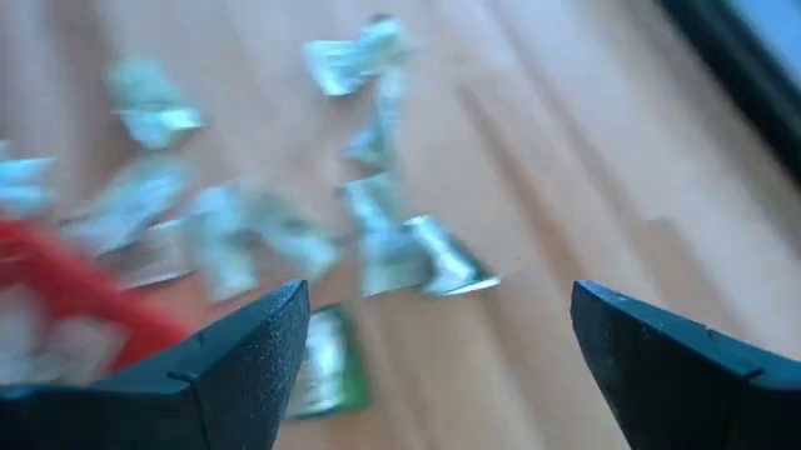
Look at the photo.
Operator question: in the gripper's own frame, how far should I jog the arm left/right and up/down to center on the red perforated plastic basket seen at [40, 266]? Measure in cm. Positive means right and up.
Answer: -19.9, -3.6
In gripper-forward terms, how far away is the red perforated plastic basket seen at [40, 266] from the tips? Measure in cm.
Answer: 8.9
